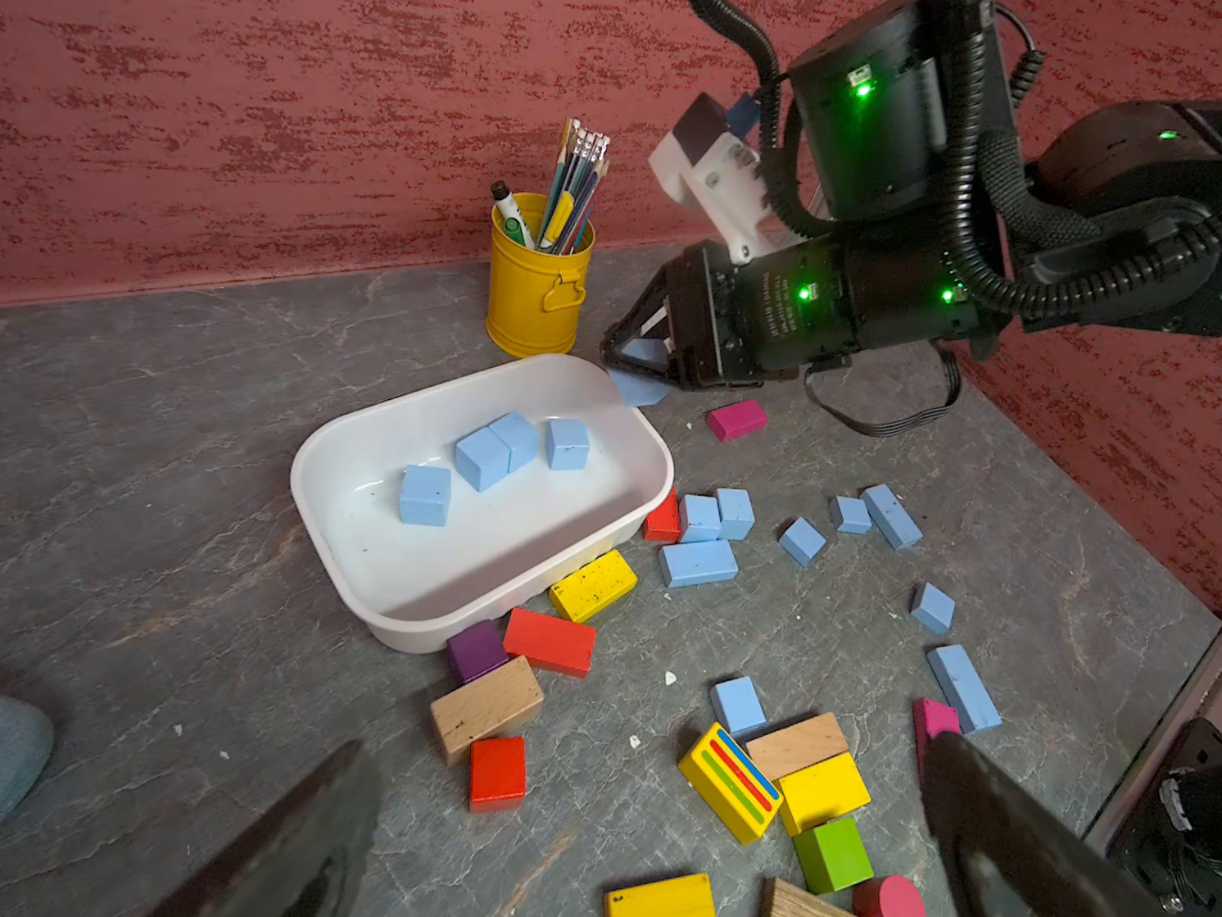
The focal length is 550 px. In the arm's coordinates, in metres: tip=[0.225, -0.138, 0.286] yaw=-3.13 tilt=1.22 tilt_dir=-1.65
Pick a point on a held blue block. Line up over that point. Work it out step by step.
Held blue block: at (635, 387)
Where the gripper would land: (516, 912)
Offset right in the picture ≈ 0.023 m
Offset up in the picture ≈ 0.229 m
Picture right, in the arm's axes = (cos(yaw), sin(yaw)) = (cos(-3.13), sin(-3.13)) = (-1.000, -0.012)
Picture up, in the arm's axes = (-sin(yaw), cos(yaw)) = (0.012, -1.000)
Move = offset right × picture right + offset up × picture up = 0.023 × (-1.000, -0.012) + 0.229 × (0.012, -1.000) = (-0.020, -0.229) m
Target = tip + move = (0.225, -0.138) + (-0.020, -0.229) = (0.205, -0.367) m
Distance to move = √((-0.020)² + (-0.229)²) = 0.230 m
Lined up before moving (within 0.02 m)? 0.230 ≥ 0.02, so no
